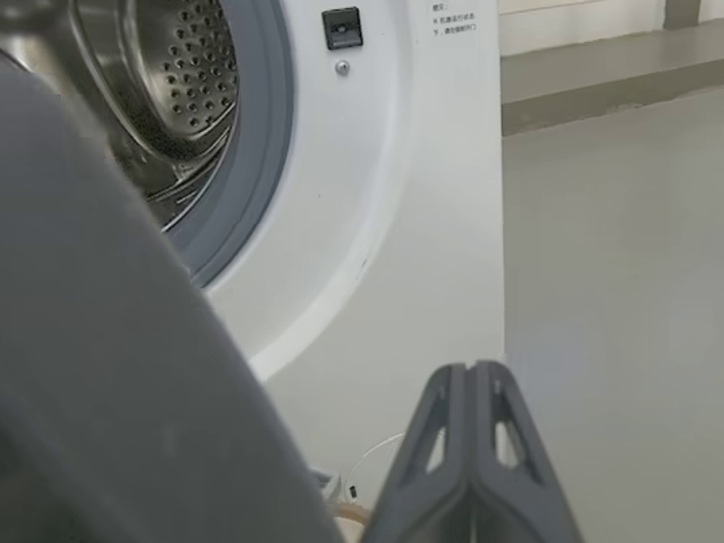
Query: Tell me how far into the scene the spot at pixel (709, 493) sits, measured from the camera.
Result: approx. 587 mm
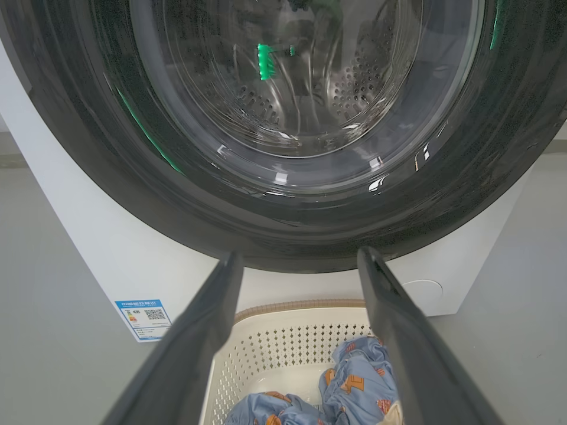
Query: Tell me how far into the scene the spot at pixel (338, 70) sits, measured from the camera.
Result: approx. 300 mm
